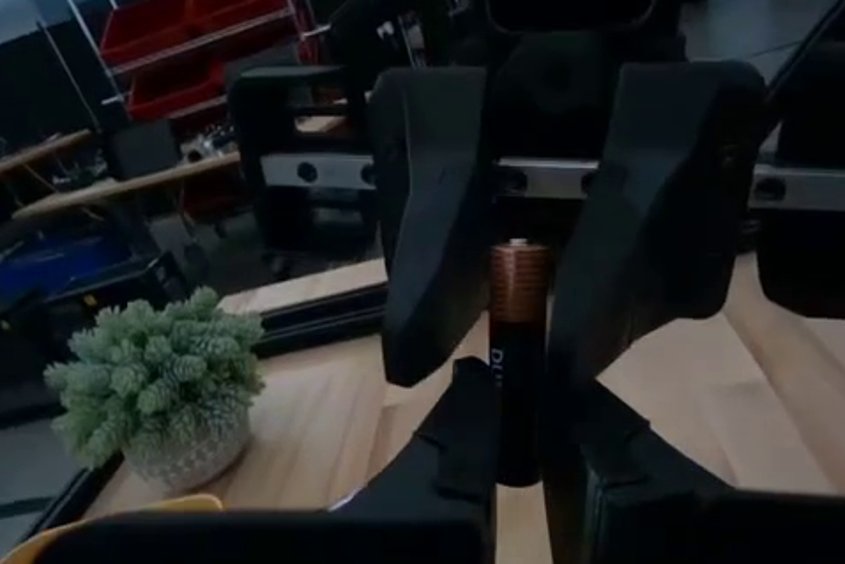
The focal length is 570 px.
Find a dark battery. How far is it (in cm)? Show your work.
Position in the image: (518, 257)
Edges: (519, 241), (519, 485)
Span in the image = 485 − 241 = 244 px
Real span ≈ 4.1 cm
Depth = focal length × real span ÷ span in the image = 570 × 4.1 ÷ 244 = 9.6 cm
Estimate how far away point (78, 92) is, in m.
3.71
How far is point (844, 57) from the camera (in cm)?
11.7
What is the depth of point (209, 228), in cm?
371.5
